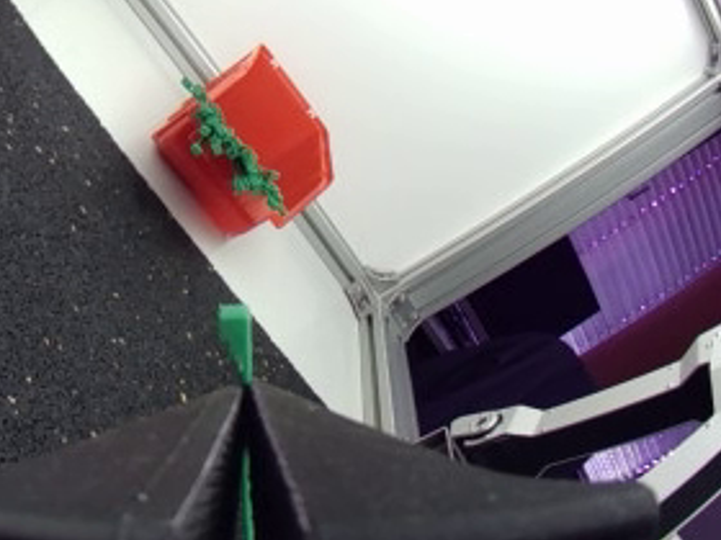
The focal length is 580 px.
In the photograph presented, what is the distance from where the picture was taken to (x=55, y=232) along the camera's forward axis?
12.37 inches

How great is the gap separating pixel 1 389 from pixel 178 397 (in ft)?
0.46

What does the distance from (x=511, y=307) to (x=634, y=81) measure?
4.704ft

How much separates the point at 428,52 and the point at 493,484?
0.82m

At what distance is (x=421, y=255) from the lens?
93.1cm

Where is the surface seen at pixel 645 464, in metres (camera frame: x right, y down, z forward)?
(1.884, 1.240, 3.329)

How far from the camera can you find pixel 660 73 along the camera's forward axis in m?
0.82

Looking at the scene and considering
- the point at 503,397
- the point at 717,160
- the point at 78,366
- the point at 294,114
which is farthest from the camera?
the point at 717,160

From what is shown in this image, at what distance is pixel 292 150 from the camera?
713mm

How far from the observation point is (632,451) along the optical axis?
3.38 m

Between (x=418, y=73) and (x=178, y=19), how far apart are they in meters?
0.35

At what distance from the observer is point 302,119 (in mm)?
703

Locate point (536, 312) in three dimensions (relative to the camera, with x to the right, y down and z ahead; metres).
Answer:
(0.673, 0.162, 2.148)

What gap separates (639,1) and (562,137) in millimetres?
258

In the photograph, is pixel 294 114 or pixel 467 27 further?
pixel 467 27

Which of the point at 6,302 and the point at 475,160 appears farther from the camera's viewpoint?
the point at 475,160

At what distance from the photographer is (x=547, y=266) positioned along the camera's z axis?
2051 mm

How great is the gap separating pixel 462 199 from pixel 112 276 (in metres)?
0.64

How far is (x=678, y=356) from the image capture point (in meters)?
2.28

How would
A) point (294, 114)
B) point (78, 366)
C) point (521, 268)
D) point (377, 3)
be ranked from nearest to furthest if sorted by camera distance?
point (78, 366)
point (294, 114)
point (377, 3)
point (521, 268)

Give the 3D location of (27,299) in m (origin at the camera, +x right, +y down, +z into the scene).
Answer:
(-0.170, 0.017, 0.265)

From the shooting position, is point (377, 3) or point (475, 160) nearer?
point (377, 3)

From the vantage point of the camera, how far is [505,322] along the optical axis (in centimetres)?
222.4
